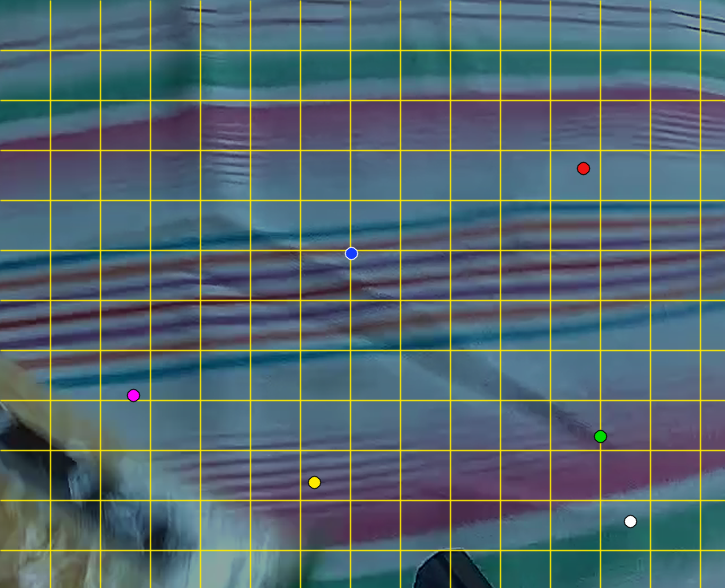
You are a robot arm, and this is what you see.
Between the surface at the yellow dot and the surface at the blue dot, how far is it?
~0.051 meters
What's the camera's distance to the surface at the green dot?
0.144 meters or so.
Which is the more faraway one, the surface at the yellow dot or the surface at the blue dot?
I think the surface at the blue dot.
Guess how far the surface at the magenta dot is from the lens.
Roughly 0.135 meters from the viewpoint.
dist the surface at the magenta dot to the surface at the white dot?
Around 0.110 meters, point to point.
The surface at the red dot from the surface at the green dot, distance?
I'd say 0.070 meters.
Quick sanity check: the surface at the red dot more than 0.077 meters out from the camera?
yes
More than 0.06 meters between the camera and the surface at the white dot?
yes
